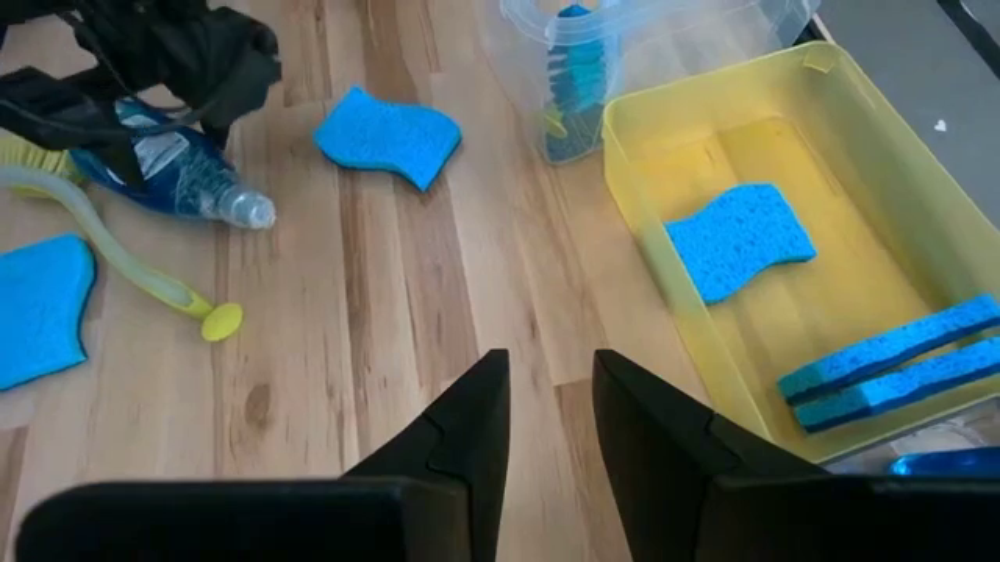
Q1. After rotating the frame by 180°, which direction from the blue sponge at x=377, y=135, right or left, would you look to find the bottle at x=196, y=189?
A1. right

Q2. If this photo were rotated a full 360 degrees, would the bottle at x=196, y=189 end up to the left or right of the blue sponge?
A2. left

